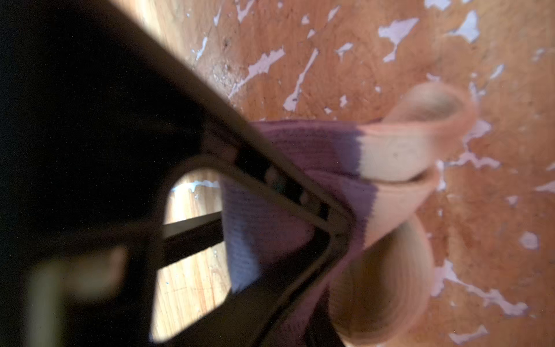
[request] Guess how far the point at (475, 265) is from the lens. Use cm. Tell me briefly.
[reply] I'd say 8.3 centimetres.
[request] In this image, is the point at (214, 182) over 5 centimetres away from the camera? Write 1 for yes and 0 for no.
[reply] 1
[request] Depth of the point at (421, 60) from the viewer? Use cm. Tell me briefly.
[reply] Its depth is about 7.9 centimetres.
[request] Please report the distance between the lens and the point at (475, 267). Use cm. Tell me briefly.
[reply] Depth: 8.3 centimetres.
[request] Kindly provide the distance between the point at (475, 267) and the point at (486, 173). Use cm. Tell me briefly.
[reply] Around 3.8 centimetres, point to point.
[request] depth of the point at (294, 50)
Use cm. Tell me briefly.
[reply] Somewhere near 9.5 centimetres.
